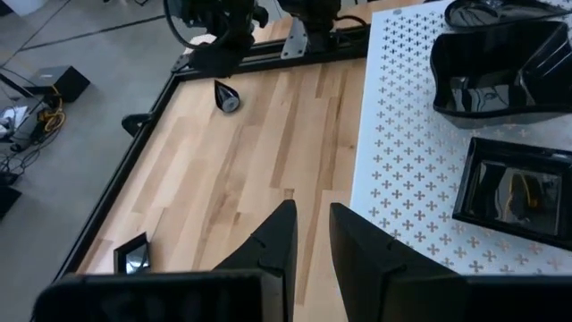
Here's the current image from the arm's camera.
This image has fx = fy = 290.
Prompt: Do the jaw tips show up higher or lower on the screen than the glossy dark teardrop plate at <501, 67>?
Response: lower

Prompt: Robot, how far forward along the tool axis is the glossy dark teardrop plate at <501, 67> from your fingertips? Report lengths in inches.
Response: 6.2

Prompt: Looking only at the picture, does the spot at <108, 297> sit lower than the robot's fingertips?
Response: yes

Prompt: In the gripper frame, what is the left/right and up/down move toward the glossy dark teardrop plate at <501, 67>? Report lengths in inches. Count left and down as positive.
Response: [-6.6, -1.9]

